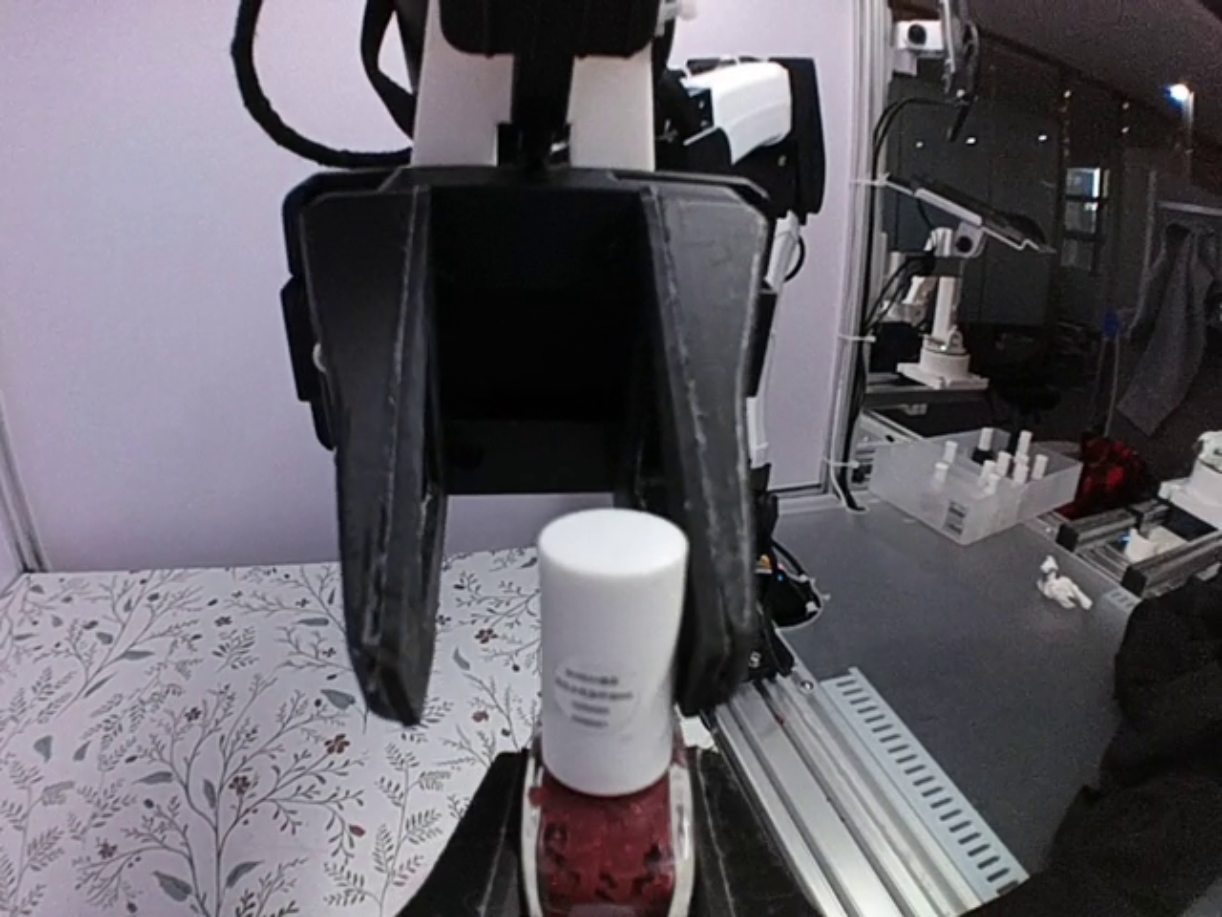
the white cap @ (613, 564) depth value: 6.0 cm.
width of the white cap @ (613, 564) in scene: 1.3 cm.
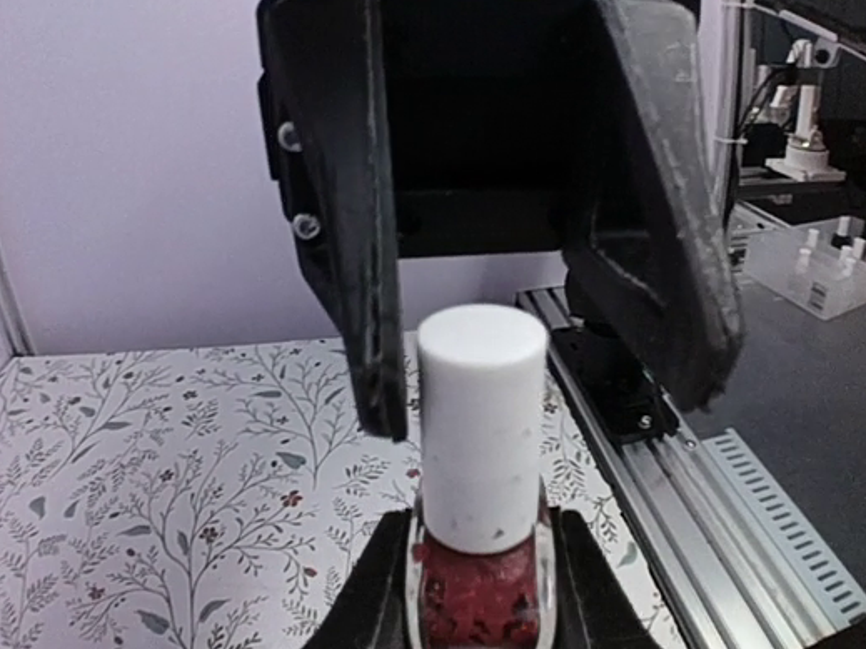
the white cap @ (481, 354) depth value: 6.0 cm.
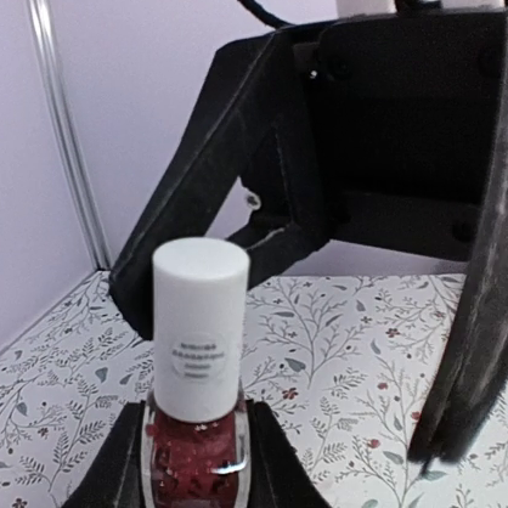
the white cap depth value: 6.0 cm.
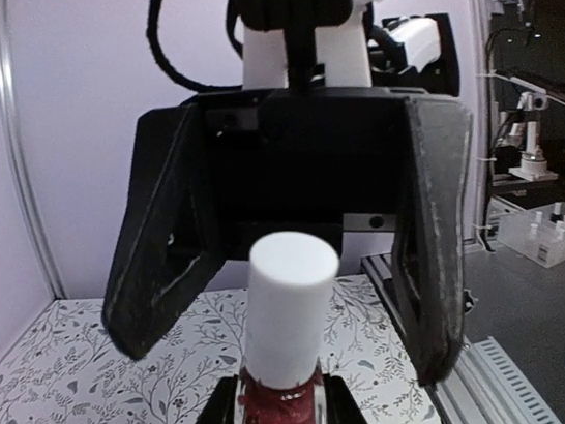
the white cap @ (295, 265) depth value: 6.4 cm.
